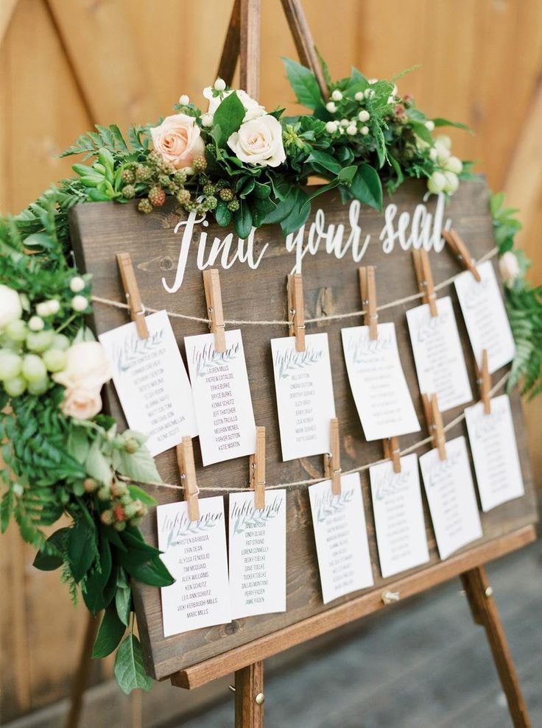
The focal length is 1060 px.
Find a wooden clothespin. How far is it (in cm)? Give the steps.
Location: (132, 293)
Edge pixels: (121, 252), (144, 338)
Size in the image = √((144 − 121)² + (338 − 252)²) = 89 px
Actual size ≈ 8.0 cm
Depth = focal length × actual size / size in the image = 1060 × 8.0 / 89 = 95.3 cm
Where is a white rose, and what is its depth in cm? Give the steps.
Location: (259, 142)
Edge pixels: (228, 139), (283, 145)
Size in the image = √((283 − 228)² + (145 − 139)²) = 55 px
Actual size ≈ 5.2 cm
Depth = focal length × actual size / size in the image = 1060 × 5.2 / 55 = 100.2 cm
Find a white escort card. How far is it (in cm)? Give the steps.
Location: (151, 381)
Edge pixels: (132, 322), (171, 446)
Size in the image = √((171 − 132)² + (446 − 322)²) = 130 px
Actual size ≈ 11.9 cm
Depth = focal length × actual size / size in the image = 1060 × 11.9 / 130 = 97.0 cm
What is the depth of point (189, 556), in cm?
99.6
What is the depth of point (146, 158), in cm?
101.1
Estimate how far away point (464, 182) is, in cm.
129.0
